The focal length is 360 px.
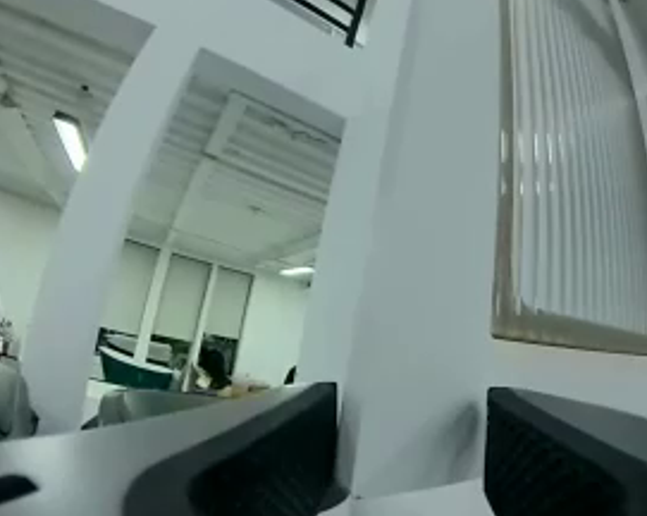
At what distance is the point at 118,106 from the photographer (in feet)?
4.14

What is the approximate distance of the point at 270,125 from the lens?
2.22m

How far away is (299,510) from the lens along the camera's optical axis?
0.08 meters

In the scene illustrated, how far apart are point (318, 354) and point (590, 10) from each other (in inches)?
51.12

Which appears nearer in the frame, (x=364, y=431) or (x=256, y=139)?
(x=364, y=431)

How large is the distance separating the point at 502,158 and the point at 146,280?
6.61 metres

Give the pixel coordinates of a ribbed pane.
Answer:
(574,144)

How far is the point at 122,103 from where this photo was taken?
1.27 metres

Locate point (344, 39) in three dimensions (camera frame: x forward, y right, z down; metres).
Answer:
(2.017, 0.085, -1.347)

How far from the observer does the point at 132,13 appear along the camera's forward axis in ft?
4.36

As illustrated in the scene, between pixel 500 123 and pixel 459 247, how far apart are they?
0.180ft

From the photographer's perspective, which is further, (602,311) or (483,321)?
(602,311)

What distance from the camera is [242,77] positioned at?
163.7cm

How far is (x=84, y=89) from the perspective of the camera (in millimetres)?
2324

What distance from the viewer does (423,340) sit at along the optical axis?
103 mm

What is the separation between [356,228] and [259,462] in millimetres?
1273

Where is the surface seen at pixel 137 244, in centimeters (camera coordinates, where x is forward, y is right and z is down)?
(595.0, -309.1, -17.2)

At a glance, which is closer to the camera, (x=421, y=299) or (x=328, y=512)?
(x=421, y=299)
